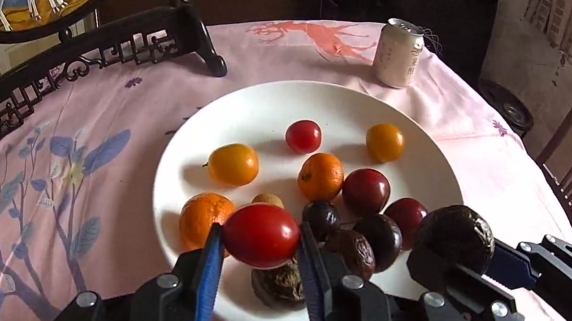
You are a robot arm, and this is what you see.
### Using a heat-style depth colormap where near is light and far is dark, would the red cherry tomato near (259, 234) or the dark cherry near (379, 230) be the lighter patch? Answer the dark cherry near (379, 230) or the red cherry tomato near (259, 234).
the red cherry tomato

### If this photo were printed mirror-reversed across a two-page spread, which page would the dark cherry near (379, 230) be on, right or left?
left

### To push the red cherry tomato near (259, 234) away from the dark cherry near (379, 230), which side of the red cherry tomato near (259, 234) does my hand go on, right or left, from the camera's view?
right

